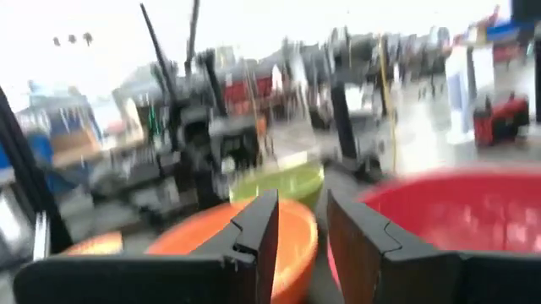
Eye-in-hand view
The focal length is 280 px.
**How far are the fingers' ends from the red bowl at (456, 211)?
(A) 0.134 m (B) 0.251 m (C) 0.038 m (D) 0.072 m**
(B)

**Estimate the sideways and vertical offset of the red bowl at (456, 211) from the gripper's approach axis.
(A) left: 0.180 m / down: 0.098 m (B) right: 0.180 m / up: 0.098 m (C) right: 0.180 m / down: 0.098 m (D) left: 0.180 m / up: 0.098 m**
(C)

